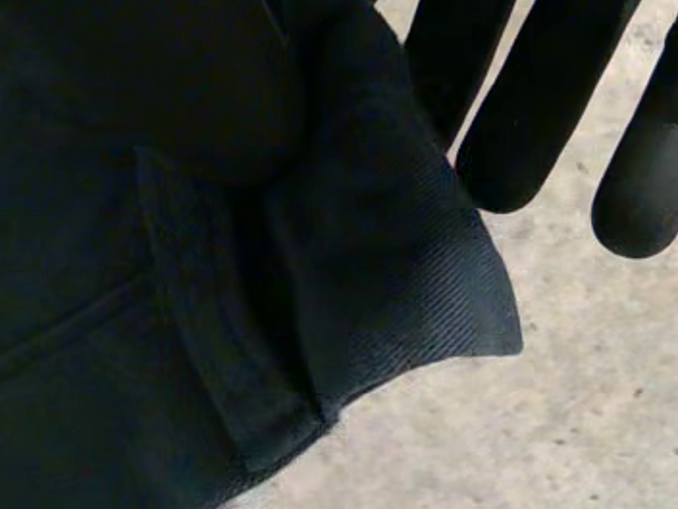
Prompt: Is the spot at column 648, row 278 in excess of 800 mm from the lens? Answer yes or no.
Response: no

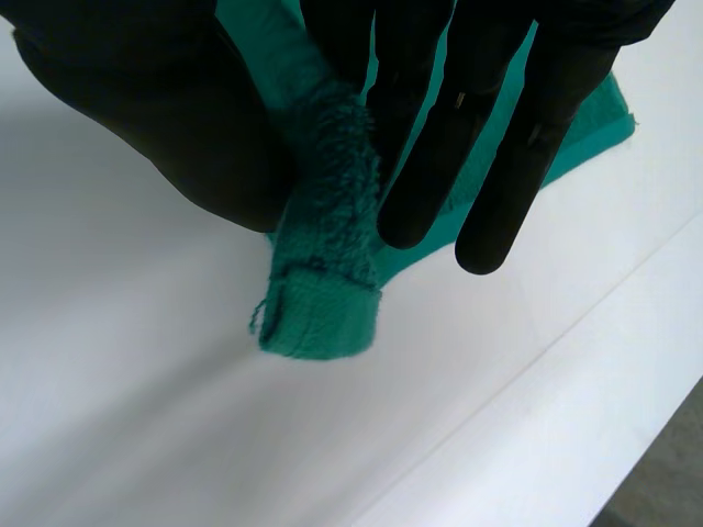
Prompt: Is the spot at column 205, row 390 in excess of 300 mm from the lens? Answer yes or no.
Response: no

